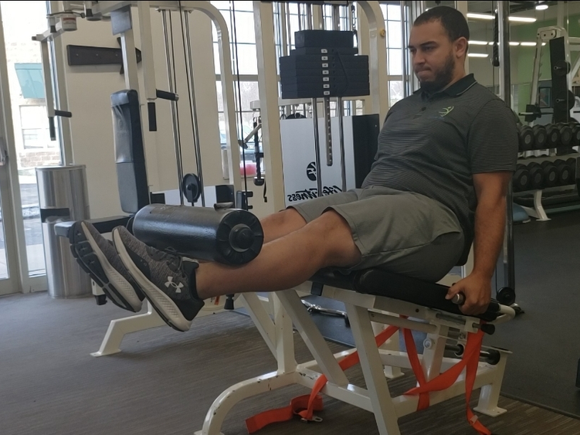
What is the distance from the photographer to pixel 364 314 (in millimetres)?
1662

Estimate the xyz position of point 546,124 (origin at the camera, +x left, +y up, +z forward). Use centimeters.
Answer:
(-232, 84, 583)

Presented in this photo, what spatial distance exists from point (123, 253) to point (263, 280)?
1.13 feet

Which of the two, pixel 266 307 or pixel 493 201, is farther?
pixel 266 307

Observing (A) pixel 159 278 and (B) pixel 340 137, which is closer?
(A) pixel 159 278

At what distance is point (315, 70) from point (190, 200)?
0.87m

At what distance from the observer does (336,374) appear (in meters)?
1.88

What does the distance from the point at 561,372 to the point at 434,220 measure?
964 millimetres

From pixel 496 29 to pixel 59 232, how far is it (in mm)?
2163

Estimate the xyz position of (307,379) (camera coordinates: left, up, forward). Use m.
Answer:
(-0.06, -0.51, 2.05)

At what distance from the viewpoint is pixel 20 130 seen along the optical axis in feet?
13.9

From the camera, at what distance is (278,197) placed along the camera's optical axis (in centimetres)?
242

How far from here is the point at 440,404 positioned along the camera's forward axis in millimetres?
2101

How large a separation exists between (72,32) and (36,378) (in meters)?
2.49

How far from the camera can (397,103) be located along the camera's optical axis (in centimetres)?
205

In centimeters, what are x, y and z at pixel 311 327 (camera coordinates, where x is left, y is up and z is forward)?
(-6, -31, 184)

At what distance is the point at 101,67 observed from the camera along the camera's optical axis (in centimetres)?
432

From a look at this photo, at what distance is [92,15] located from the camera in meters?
2.97

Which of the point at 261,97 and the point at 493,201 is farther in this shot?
the point at 261,97

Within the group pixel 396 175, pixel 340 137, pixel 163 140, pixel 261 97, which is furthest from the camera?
pixel 163 140

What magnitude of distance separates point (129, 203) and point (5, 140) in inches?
67.3

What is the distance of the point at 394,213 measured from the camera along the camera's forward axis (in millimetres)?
1656

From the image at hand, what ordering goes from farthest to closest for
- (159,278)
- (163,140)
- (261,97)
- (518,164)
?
1. (518,164)
2. (163,140)
3. (261,97)
4. (159,278)
